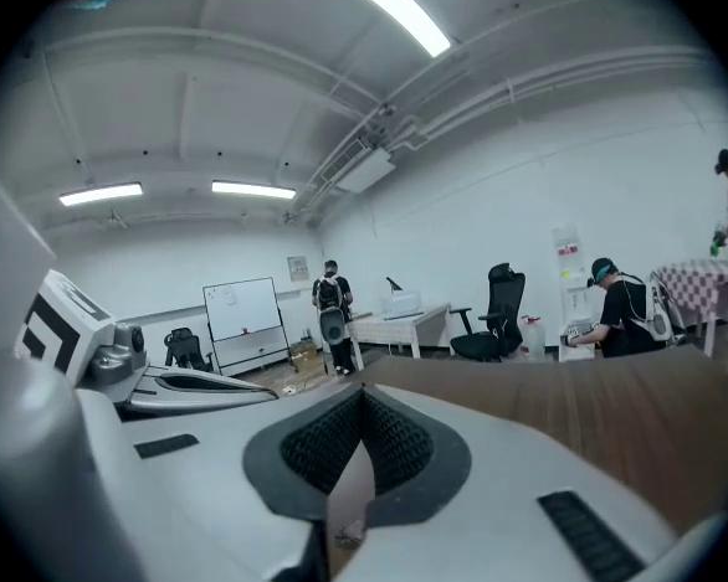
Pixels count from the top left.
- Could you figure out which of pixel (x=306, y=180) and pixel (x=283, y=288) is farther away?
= pixel (x=283, y=288)
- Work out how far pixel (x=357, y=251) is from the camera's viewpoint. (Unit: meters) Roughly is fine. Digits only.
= 3.6
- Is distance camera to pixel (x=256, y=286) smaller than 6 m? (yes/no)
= yes
